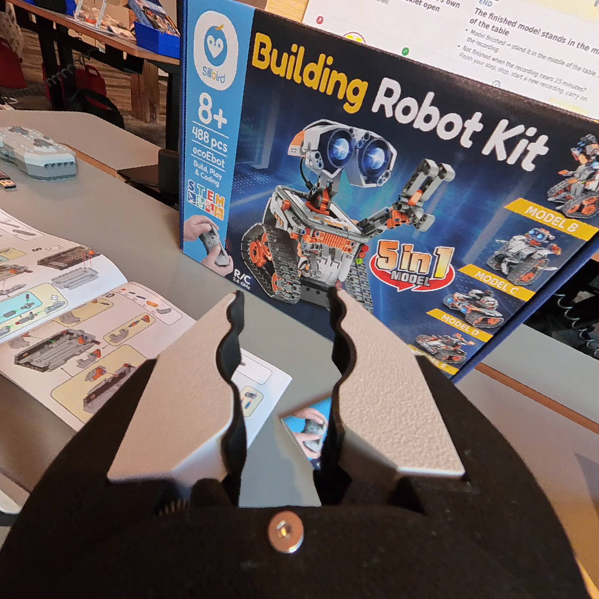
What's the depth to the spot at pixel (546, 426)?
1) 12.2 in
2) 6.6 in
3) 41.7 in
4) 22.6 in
1
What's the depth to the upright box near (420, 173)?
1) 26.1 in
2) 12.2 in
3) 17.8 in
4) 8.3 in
4
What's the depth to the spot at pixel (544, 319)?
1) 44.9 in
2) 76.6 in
2
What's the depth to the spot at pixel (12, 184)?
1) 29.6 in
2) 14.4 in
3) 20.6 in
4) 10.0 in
2
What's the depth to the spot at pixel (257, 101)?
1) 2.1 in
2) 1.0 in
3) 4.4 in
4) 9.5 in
4
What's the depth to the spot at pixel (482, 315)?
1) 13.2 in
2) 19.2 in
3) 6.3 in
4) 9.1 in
4
